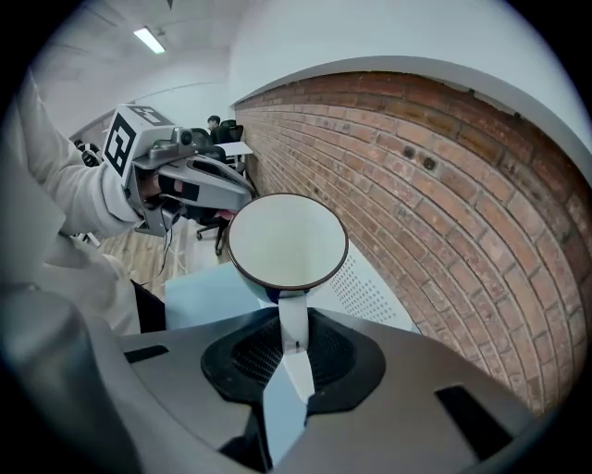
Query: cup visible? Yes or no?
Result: Yes
